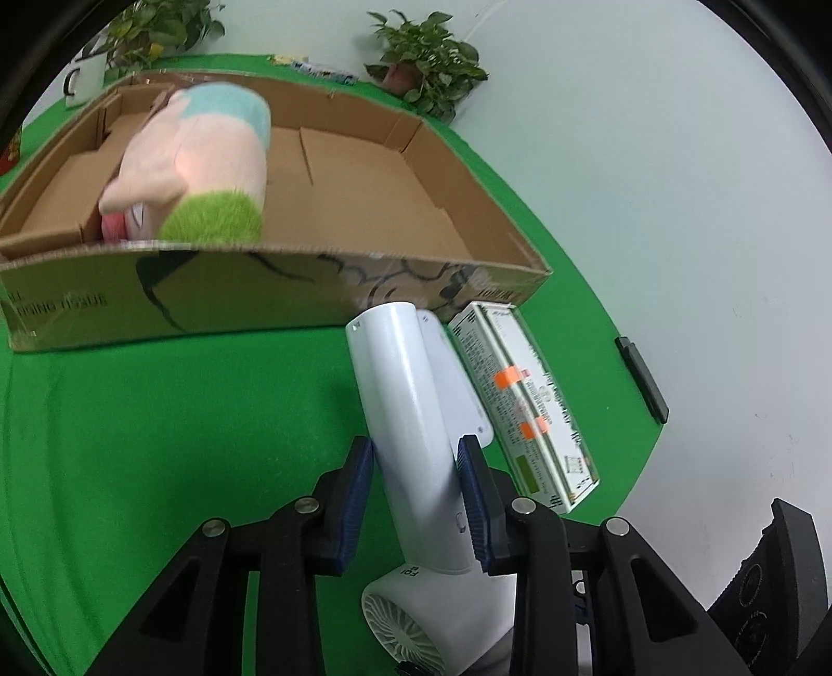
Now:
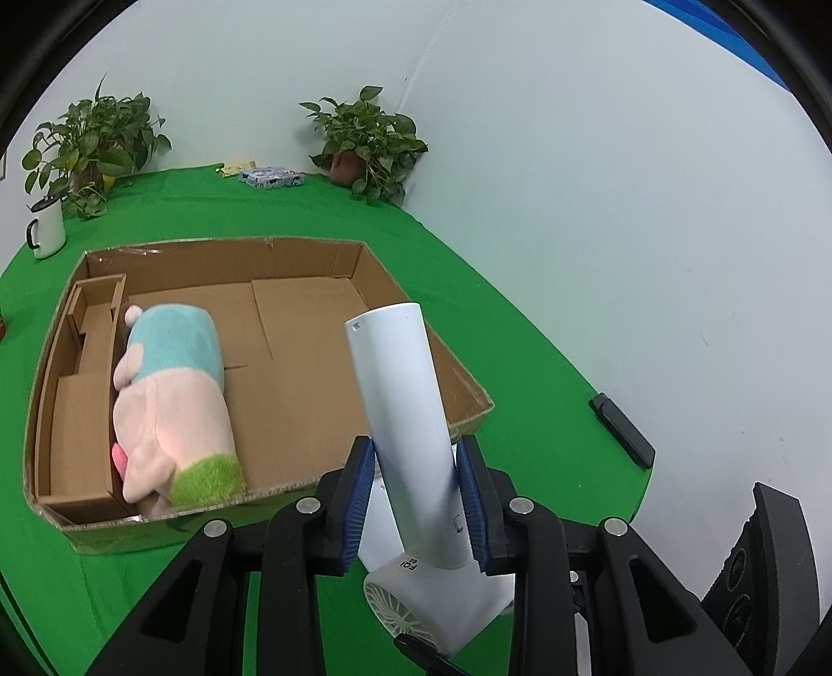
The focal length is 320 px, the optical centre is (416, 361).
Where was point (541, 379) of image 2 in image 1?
[574, 300]
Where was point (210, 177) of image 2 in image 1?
[260, 63]
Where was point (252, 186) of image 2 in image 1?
[304, 75]
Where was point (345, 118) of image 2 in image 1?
[410, 33]
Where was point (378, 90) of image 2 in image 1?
[448, 17]
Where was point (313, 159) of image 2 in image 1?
[368, 68]
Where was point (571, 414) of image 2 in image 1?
[600, 342]
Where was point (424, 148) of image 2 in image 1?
[484, 77]
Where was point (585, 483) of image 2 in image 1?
[611, 409]
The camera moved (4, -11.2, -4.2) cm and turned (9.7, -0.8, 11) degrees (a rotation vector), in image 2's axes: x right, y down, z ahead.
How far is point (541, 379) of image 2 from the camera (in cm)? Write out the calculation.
Match in image 1: (574, 300)
Lens distortion: too large to triangulate
Estimated depth: about 58.9 cm
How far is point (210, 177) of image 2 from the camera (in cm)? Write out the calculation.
Match in image 1: (260, 63)
Lens distortion: too large to triangulate
Estimated depth: about 74.6 cm
